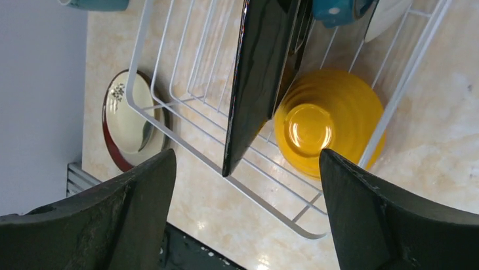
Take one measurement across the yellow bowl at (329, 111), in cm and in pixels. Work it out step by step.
Actual size ≈ 11.3 cm
Edge pixels: (300, 171), (349, 73)
Size in pixels = √((349 - 300)² + (171 - 73)²) = 110 px
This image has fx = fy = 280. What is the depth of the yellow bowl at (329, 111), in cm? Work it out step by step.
Depth = focal length × actual size / size in pixels = 280 × 11.3 / 110 = 28.8 cm
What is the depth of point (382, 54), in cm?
30.4
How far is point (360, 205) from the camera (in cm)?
9.3
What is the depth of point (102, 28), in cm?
61.2
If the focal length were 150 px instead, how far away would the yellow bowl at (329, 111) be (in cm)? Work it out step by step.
Depth = focal length × actual size / size in pixels = 150 × 11.3 / 110 = 15.4 cm
